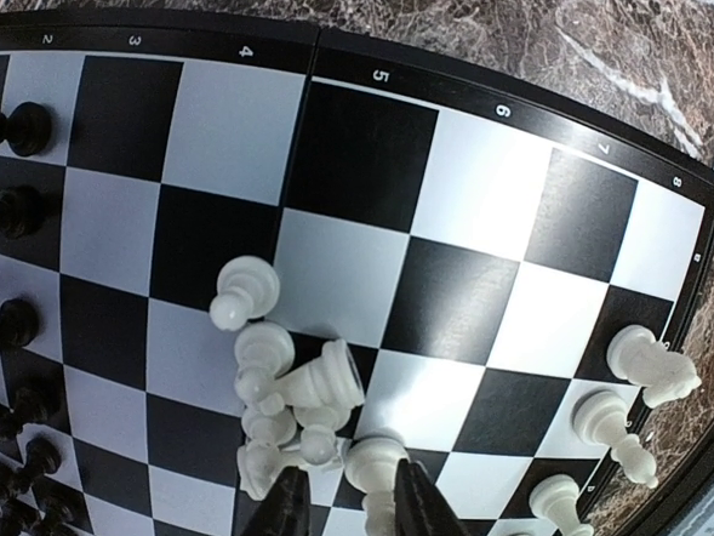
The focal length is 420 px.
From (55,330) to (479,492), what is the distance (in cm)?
15.1

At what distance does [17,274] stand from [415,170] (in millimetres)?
124

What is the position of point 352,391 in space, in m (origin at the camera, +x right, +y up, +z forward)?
(-0.001, -0.029, 0.097)

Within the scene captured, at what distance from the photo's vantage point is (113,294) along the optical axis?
0.104 m

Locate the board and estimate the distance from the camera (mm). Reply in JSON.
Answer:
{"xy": [475, 200], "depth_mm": 101}

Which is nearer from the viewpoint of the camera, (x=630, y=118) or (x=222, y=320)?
(x=222, y=320)

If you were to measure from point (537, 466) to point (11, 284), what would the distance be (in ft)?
0.614

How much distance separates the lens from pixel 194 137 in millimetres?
94

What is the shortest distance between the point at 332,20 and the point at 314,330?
8.6 cm

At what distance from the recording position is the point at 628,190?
10.1 centimetres

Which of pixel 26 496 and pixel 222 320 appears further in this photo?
pixel 26 496

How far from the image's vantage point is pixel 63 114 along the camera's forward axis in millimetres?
90

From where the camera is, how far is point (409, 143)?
0.097 meters

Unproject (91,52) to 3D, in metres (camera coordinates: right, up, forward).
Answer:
(-0.072, 0.058, 0.086)

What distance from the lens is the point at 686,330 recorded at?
0.114 m

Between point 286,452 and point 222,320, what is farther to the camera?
point 286,452

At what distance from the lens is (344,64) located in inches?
3.59

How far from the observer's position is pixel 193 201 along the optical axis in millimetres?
98
